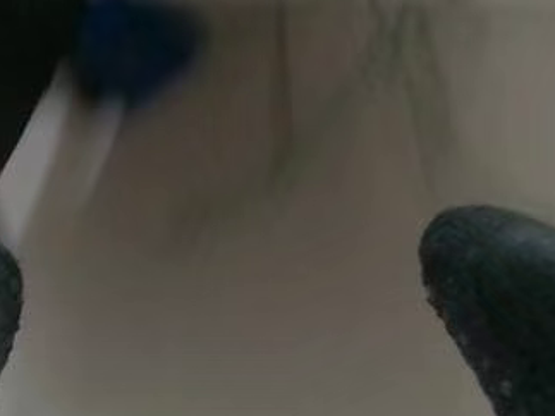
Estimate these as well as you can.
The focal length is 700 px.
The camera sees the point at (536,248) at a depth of 8.5 centimetres.
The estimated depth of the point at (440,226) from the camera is 10.2 centimetres.
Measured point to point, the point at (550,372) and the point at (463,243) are 2.1 centimetres apart.
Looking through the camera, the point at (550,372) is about 8.0 centimetres away.
